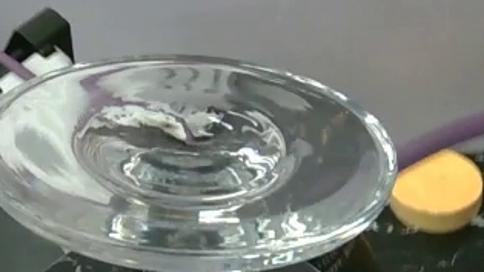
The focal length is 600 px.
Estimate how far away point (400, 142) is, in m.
0.853
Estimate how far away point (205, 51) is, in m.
0.798
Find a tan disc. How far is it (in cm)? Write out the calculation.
Pixel: (435, 194)
Endpoints: (398, 217), (479, 174)
Span in pixels = sqrt((479 - 398)^2 + (217 - 174)^2) = 92 px
Actual span ≈ 10.8 cm
Distance = focal length * actual span / span in pixels = 600 * 10.8 / 92 = 70.4 cm
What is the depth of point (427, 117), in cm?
81.6
